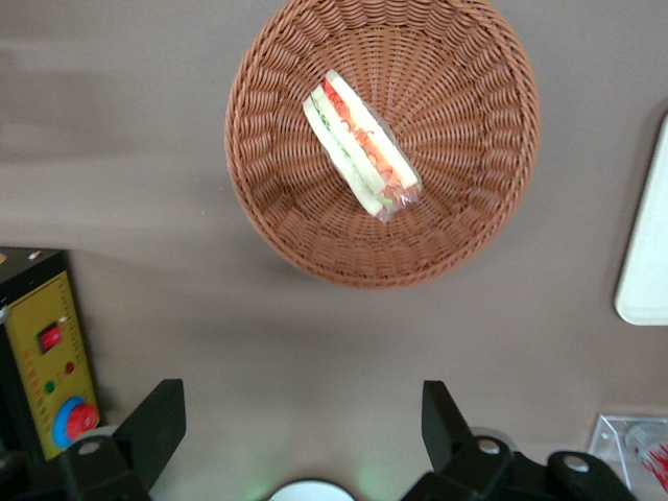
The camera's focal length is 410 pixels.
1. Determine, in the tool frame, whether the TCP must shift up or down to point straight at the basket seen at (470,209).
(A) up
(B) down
(A)
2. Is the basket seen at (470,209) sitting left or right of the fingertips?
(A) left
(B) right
(B)
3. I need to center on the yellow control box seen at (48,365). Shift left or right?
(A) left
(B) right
(A)
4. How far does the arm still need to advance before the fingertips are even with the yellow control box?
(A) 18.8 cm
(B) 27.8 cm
(B)
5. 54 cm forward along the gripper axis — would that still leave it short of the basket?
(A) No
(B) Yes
(A)
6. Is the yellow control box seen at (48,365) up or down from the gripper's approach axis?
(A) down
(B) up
(A)
